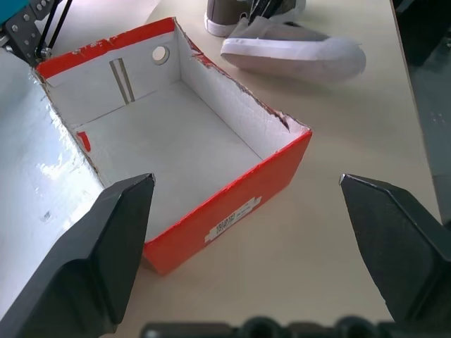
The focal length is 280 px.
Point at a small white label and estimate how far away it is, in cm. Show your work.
Position in the image: (243, 210)
Edges: (205, 239), (261, 197)
Apparent size = √((261 - 205)² + (239 - 197)²) = 70 px
Actual size ≈ 5.8 cm
Distance from the camera = focal length · actual size / apparent size = 280 · 5.8 / 70 = 23.2 cm
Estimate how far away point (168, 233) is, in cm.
16.3
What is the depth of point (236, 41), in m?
0.319
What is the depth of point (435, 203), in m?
0.264
